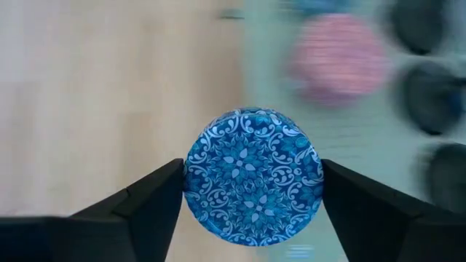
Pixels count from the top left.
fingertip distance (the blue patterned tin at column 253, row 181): 0.5 in.
